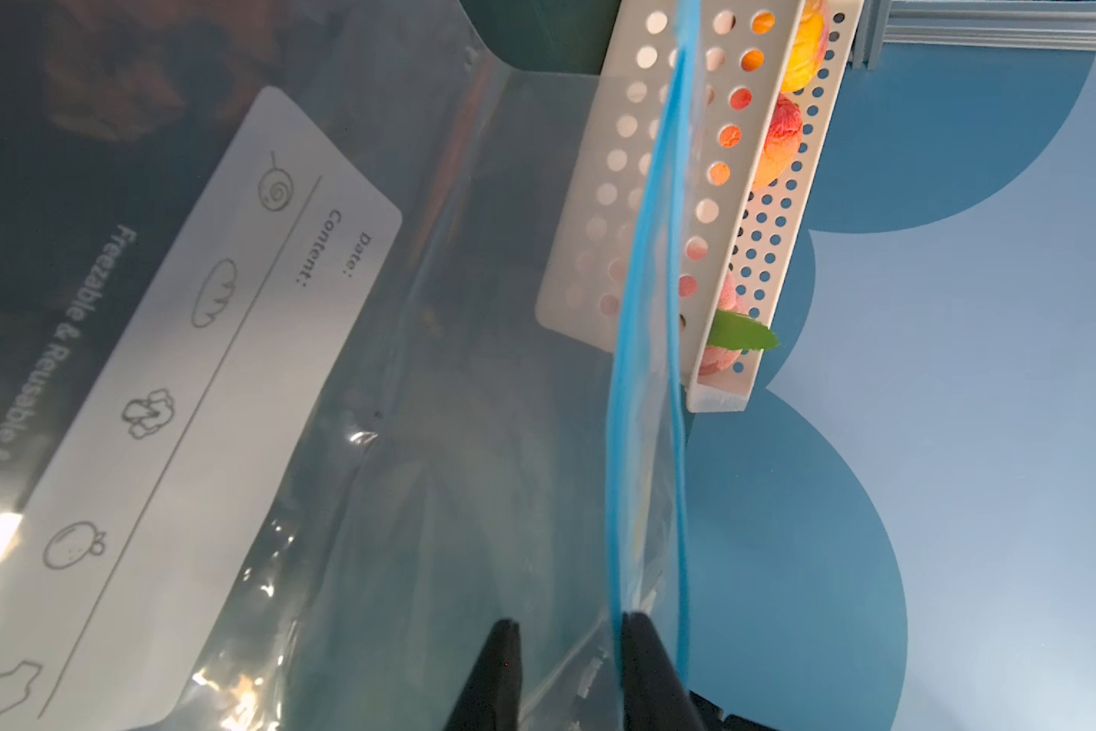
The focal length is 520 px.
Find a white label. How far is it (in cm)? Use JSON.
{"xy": [88, 623], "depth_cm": 10.5}
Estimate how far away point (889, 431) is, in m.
0.631
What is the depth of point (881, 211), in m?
0.623
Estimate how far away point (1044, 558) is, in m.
0.575
